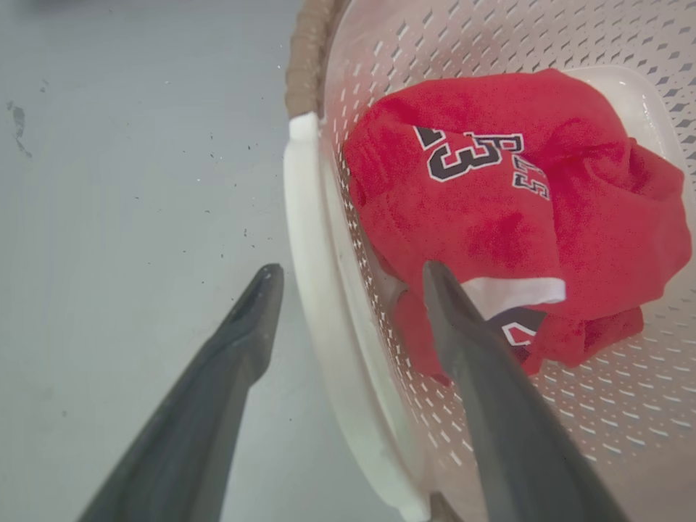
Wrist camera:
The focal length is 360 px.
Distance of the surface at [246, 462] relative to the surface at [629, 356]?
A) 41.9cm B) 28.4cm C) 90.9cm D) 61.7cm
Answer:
B
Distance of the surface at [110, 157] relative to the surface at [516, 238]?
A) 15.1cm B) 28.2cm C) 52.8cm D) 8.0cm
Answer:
B
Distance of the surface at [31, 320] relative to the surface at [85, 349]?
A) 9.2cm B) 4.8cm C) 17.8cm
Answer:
B
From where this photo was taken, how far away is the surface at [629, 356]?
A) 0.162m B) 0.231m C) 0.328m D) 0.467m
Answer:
B
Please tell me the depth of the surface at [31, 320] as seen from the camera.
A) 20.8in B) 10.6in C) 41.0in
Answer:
B
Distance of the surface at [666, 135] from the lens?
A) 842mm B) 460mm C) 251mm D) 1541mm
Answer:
C
